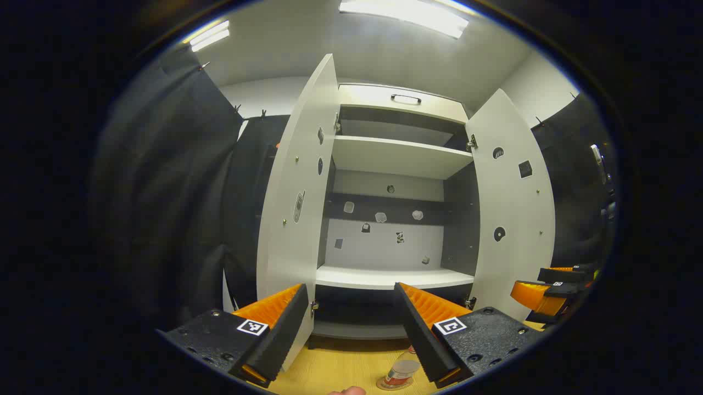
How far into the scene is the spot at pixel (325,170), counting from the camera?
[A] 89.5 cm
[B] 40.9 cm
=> [B] 40.9 cm
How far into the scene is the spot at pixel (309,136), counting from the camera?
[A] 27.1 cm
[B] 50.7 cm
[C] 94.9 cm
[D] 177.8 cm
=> [A] 27.1 cm
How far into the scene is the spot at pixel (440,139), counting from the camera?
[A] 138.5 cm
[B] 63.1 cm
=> [B] 63.1 cm
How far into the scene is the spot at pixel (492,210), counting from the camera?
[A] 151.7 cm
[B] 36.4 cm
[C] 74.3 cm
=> [B] 36.4 cm
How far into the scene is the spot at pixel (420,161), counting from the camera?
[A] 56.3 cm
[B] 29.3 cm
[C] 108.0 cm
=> [A] 56.3 cm
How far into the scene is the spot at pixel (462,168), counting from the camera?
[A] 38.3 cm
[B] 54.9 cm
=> [B] 54.9 cm
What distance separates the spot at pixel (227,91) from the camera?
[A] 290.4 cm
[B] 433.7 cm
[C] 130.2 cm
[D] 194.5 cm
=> [C] 130.2 cm
